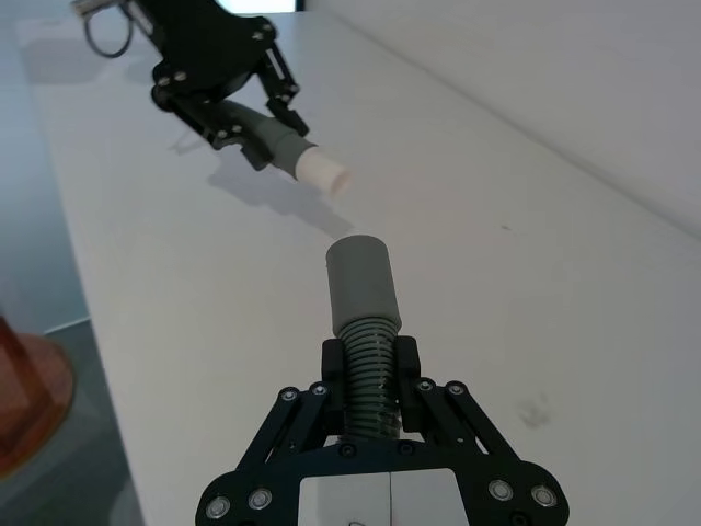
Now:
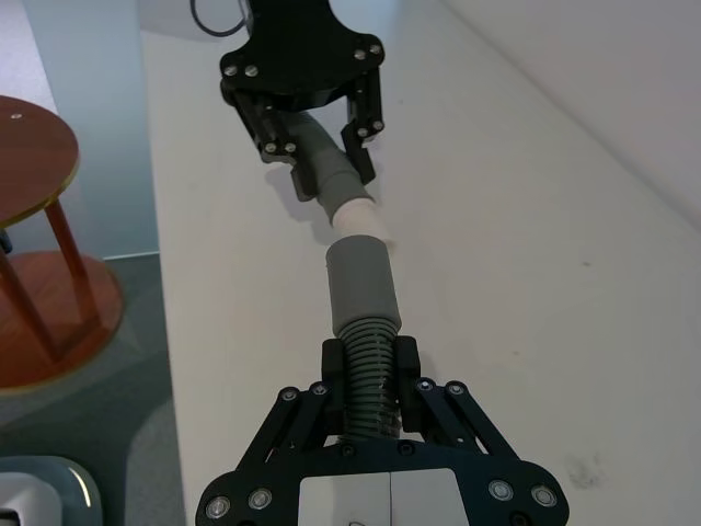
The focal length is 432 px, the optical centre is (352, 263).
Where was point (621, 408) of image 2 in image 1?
[557, 345]
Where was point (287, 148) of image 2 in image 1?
moved
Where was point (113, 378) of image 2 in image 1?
[76, 455]
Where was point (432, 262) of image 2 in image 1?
hidden
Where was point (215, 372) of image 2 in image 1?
[154, 405]
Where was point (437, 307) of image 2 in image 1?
hidden
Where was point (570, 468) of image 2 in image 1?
[520, 412]
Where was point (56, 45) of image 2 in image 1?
out of view
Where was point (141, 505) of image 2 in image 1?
out of view
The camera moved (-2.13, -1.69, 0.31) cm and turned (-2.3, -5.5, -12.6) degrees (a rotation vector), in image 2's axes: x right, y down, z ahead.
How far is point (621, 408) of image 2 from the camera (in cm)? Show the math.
In image 1: (557, 345)
Lens distortion: small
With the camera's turn undone = (557, 345) rotated by (2.3, 5.5, 12.6) degrees = (585, 380)
Shift in x = 585 - 621 = -36 px
Pixels from centre = 585 - 352 = 233 px
Depth = (focal length * move right - pixels from centre * move ahead) / shift = (432 * (-2.13) - 233 * 0.31) / (-36) = (-920.16 - 72.23) / (-36) = -992.39 / (-36) = 27.6 cm
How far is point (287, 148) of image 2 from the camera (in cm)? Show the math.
In image 1: it moved, so can't triangulate
Estimated depth ≈ 20.2 cm
